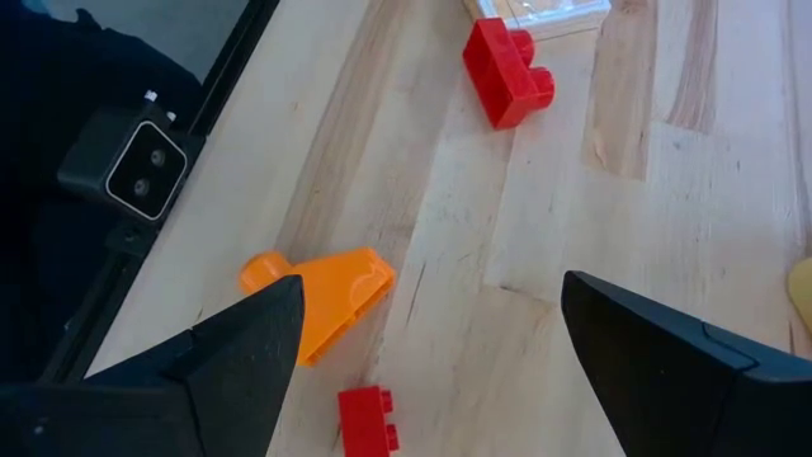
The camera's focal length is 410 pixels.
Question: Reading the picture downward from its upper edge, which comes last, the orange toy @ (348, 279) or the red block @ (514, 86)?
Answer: the orange toy

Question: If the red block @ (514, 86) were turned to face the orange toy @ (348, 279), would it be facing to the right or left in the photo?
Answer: left

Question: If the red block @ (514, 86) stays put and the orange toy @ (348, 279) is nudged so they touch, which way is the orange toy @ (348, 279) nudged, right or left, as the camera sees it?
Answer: right

